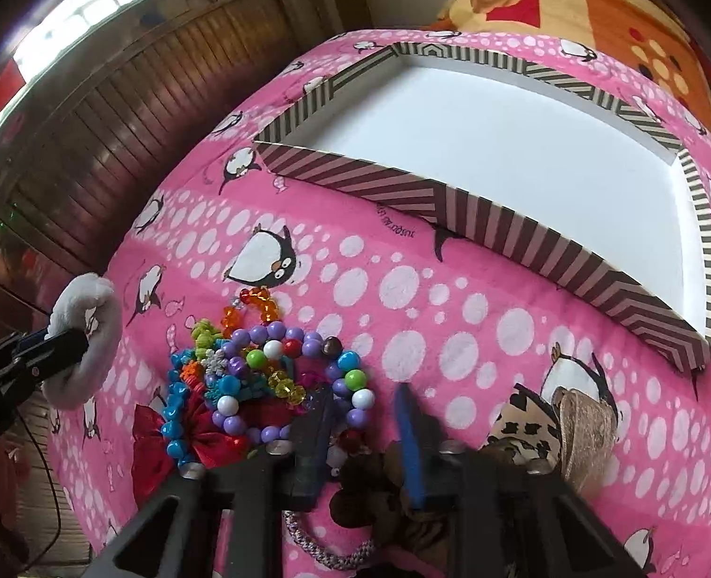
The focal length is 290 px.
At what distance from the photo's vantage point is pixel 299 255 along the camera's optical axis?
0.554 ft

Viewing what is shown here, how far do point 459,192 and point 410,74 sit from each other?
0.779 feet

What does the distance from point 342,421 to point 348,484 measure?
3.0 centimetres

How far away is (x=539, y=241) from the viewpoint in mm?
108

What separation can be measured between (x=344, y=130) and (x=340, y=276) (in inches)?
5.70

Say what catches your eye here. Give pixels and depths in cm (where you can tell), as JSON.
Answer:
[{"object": "leopard-print hair bow", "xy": [539, 422], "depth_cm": 8.9}, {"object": "red bow", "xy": [153, 436], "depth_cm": 11.3}, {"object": "purple bead bracelet", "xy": [351, 389]}]

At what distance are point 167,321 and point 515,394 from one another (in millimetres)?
216

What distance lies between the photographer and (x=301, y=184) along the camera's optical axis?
0.200m

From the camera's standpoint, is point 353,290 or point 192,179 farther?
point 192,179

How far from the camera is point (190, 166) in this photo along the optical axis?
264 millimetres

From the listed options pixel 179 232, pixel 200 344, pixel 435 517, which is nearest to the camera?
pixel 435 517

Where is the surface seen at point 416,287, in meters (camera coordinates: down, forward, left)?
(-0.001, 0.141, -0.030)

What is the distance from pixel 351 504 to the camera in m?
0.084

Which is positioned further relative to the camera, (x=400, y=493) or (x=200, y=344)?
(x=200, y=344)

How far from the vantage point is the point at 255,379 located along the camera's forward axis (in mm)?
123

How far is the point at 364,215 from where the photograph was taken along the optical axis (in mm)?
171

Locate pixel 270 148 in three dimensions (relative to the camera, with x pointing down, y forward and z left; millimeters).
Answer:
(-100, 182, 59)

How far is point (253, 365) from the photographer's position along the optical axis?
0.396ft
